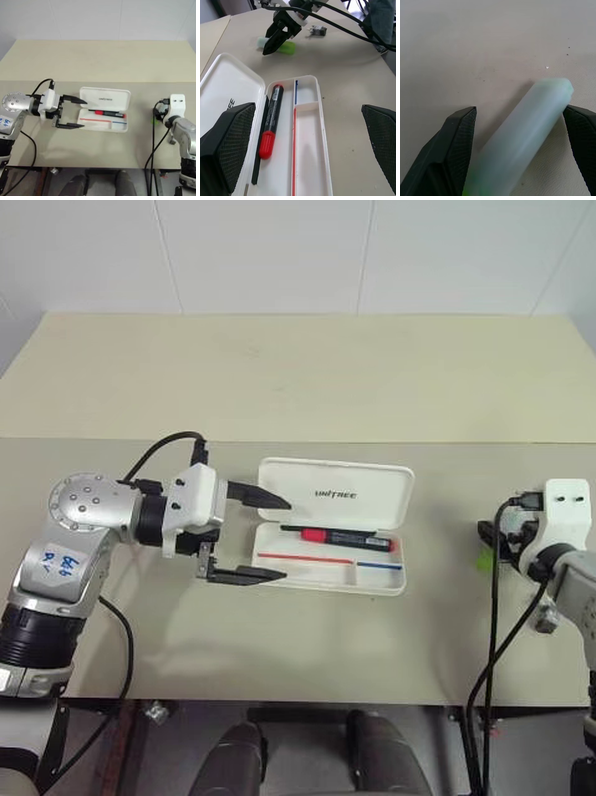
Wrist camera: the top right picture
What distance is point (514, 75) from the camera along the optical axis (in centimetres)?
12.4

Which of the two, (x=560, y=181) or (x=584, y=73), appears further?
(x=584, y=73)

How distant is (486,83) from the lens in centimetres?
12.2

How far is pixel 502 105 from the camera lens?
0.11m

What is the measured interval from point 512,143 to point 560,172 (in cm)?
3.4

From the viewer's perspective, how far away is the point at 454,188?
0.205ft

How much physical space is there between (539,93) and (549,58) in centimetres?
4.6

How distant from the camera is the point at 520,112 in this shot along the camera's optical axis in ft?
0.32

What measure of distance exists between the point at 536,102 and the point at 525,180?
0.04 m

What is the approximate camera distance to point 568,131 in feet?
0.28

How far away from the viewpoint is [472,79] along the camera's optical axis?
4.88 inches

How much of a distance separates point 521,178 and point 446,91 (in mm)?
77

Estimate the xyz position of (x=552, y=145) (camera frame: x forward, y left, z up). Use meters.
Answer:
(0.096, -0.033, -0.029)

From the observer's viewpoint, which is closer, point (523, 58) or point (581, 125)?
point (581, 125)

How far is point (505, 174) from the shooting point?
7.6 cm

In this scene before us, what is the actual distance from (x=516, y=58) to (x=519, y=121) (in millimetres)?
61

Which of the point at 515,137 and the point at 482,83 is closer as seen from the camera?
the point at 515,137

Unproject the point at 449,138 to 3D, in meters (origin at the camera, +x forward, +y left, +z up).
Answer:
(0.064, 0.019, -0.016)

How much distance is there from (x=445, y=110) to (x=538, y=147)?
0.216 ft

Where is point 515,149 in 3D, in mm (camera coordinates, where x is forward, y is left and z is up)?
(81, -9, -26)

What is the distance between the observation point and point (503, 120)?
0.352 ft
